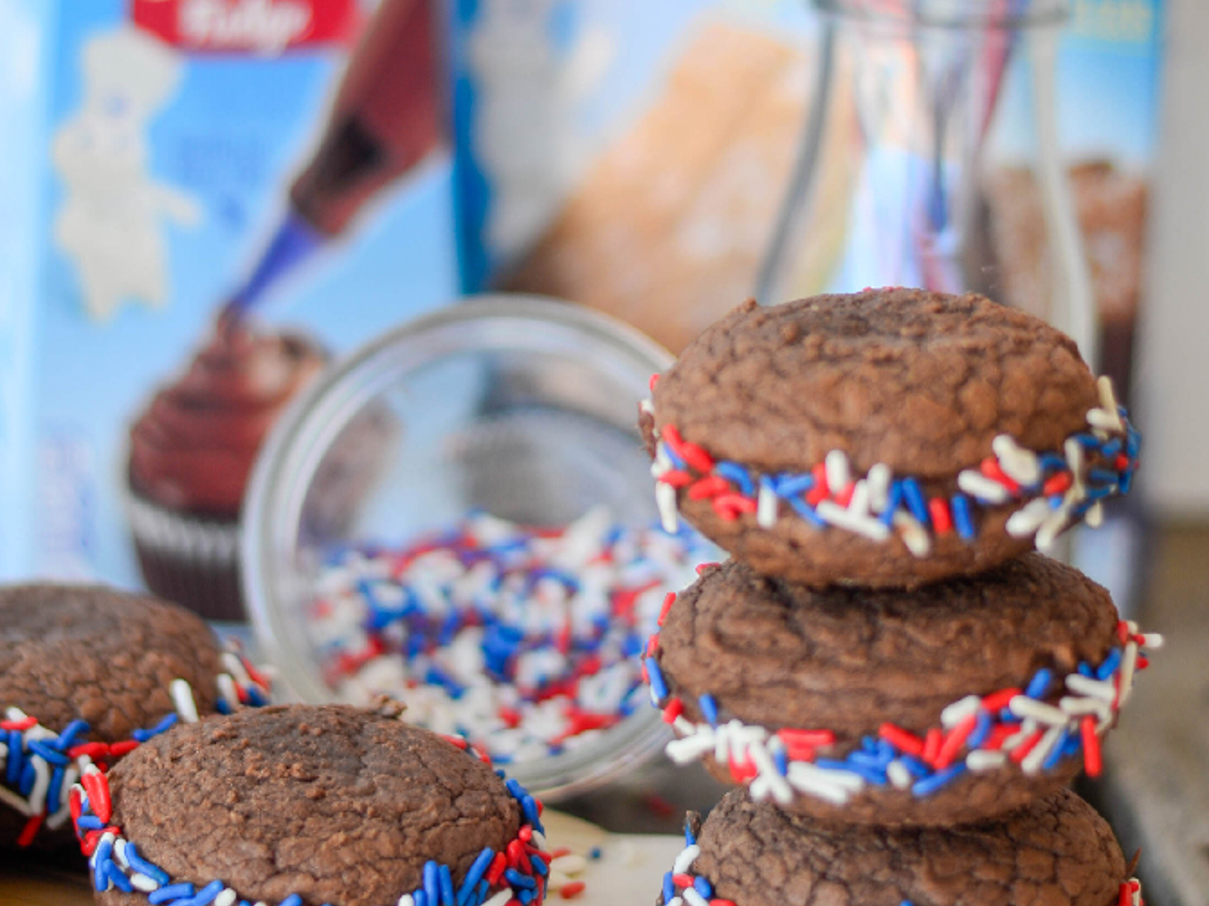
The camera is separated from the glass jar rim at (352, 400) by 53cm.
In reality, the glass jar rim at (352, 400) is 8cm wide.
Width-wise, the glass mason jar at (451, 465) comes in at 8cm.
